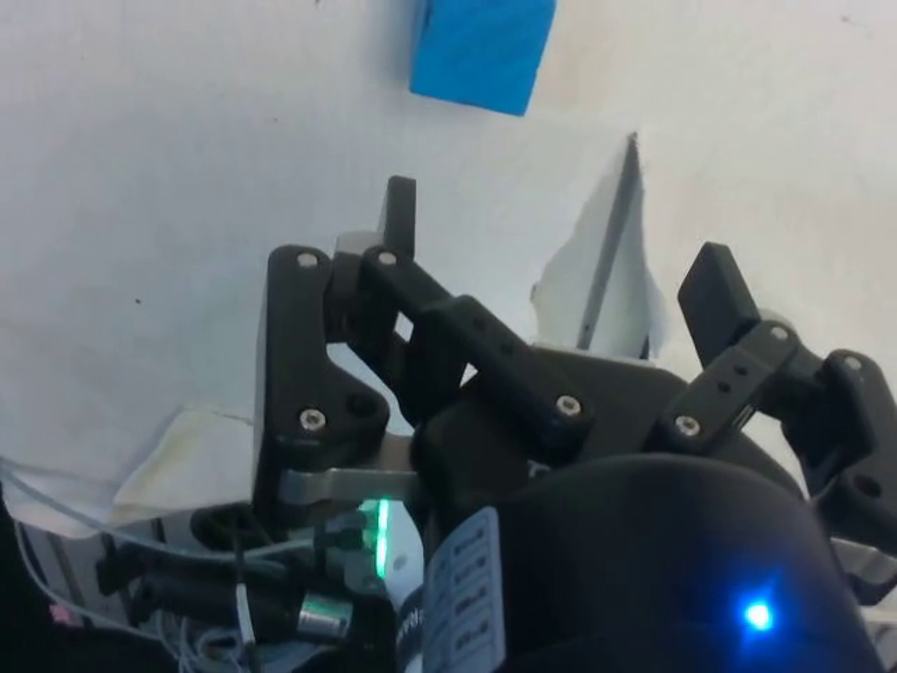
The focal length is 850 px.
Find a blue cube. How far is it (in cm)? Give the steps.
Pixel: (478, 48)
Opposite edges: (415, 46), (540, 58)
Size in the image = √((540 - 415)² + (58 - 46)²) = 126 px
Actual size ≈ 4.9 cm
Distance = focal length × actual size / size in the image = 850 × 4.9 / 126 = 33.1 cm
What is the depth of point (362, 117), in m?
0.409
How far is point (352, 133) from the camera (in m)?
0.414
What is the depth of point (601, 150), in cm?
41.9
